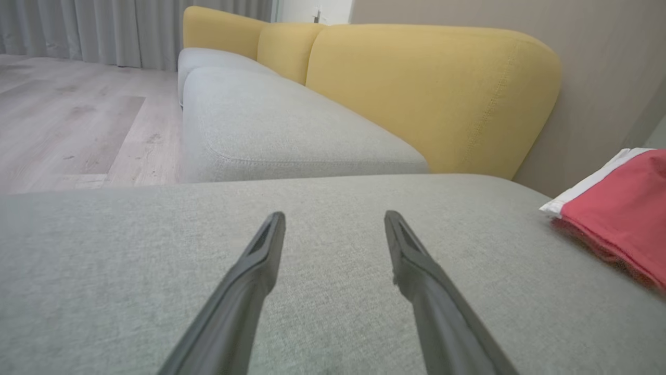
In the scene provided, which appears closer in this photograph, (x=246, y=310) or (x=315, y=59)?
(x=246, y=310)

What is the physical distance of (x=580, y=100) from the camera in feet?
2.119

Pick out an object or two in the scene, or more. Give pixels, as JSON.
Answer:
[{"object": "garment", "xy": [618, 208]}]

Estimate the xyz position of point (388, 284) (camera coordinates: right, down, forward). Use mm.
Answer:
(38, 58, 174)

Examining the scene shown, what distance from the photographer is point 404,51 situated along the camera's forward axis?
2.632 ft

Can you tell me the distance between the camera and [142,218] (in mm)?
192

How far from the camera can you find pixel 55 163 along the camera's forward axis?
85.4 centimetres

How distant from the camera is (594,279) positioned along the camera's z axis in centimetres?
23.8

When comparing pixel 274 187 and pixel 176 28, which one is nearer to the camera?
pixel 274 187

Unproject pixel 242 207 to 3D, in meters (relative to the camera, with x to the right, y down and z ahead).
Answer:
(-0.081, 0.008, 0.231)

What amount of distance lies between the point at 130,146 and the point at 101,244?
1195 millimetres

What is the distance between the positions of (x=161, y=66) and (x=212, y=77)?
99.49 inches

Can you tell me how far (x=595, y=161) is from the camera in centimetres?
63.2

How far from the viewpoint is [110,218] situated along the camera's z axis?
18.6 cm

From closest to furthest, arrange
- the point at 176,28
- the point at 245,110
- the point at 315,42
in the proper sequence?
the point at 245,110 < the point at 315,42 < the point at 176,28

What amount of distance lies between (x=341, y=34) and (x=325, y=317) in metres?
1.286

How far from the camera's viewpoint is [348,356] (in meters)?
0.126

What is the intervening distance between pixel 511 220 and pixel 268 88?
2.701 feet
